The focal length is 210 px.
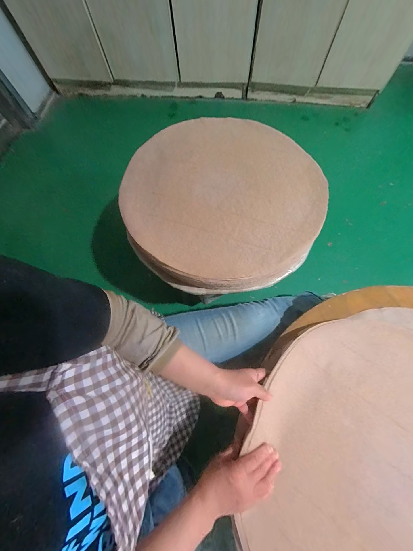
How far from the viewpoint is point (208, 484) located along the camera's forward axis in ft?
1.138

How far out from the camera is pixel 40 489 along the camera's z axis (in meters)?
0.157

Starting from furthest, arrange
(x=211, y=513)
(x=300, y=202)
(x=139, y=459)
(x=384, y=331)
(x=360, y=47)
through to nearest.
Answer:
(x=360, y=47) → (x=300, y=202) → (x=384, y=331) → (x=211, y=513) → (x=139, y=459)

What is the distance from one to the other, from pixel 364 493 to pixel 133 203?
0.768m

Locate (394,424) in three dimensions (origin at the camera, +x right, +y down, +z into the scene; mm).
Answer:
(358, 283, 397)

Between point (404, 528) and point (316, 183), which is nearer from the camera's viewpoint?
point (404, 528)

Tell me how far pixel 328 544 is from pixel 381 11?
1650 mm

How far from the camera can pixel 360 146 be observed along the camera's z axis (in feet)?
3.518

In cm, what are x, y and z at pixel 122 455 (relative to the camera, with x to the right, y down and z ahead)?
(-9.1, 19.5, 22.6)

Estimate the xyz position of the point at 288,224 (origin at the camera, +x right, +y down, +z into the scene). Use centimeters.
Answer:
(20.3, -12.7, 51.8)

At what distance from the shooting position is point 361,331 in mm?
456

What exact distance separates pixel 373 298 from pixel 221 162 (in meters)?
0.525

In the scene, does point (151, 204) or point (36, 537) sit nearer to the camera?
point (36, 537)

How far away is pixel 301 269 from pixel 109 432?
81.5 centimetres

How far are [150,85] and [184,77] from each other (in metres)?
0.245

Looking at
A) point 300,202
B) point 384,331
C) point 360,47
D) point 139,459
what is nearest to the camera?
point 139,459

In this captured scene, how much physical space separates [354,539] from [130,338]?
0.504 metres

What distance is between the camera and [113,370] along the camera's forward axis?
0.232m

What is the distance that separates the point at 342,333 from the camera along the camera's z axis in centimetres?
45.4

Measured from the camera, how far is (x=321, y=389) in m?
0.423

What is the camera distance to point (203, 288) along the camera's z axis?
1.801 ft

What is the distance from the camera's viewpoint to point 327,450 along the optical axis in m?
0.392

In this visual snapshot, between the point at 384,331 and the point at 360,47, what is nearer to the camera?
the point at 384,331
